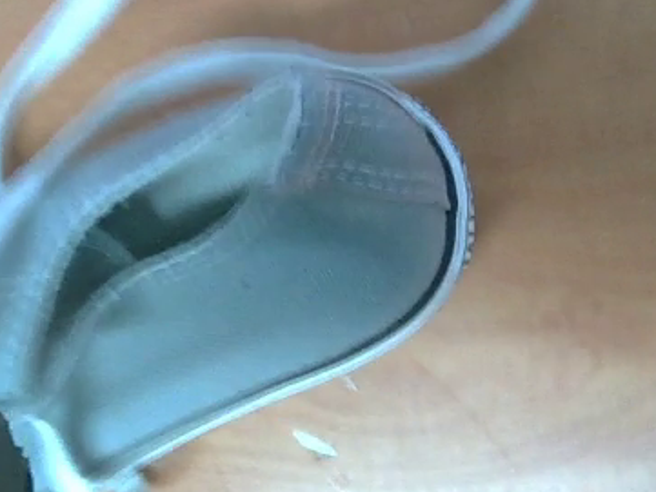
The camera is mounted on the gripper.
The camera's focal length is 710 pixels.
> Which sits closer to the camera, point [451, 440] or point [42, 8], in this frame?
Point [451, 440]
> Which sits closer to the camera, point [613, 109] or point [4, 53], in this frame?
Point [613, 109]
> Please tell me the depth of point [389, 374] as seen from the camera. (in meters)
0.189 m
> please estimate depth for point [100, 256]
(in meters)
0.177 m
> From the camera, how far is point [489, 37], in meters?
0.178 m
